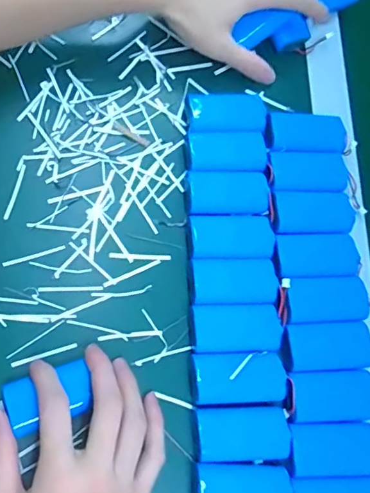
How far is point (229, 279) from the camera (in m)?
0.385
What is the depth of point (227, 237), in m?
0.397
